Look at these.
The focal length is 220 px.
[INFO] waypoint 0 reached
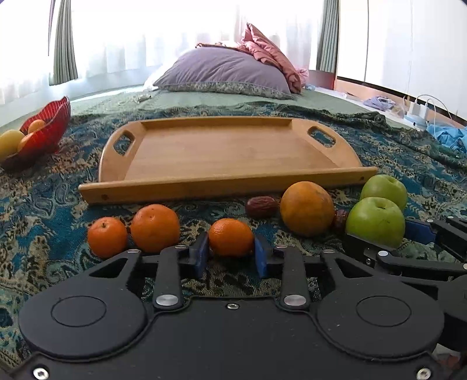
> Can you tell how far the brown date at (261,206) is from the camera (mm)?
197
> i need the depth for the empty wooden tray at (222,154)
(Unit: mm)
310
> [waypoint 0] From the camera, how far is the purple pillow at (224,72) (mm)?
920
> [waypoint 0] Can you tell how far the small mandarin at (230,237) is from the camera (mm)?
138
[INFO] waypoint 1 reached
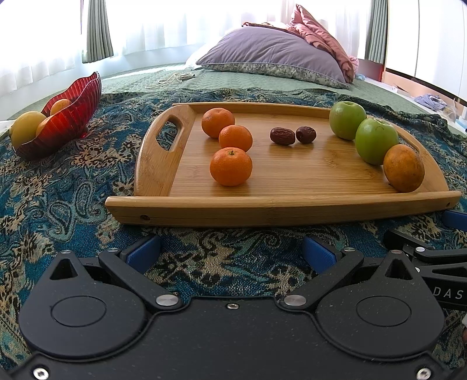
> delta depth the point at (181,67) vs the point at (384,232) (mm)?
914
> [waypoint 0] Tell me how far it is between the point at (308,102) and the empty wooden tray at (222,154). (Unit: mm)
700
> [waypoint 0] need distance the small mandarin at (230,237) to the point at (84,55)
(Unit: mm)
1890
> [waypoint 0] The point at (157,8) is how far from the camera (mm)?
1171
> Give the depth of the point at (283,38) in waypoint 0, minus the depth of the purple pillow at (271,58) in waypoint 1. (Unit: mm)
663
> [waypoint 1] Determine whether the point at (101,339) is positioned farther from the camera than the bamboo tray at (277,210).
no
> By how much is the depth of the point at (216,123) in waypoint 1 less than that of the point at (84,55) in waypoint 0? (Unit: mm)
946
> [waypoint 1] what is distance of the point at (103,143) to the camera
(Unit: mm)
279
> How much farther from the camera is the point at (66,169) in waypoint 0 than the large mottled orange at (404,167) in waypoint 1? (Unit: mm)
112
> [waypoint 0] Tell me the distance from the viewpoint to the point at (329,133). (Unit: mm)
347
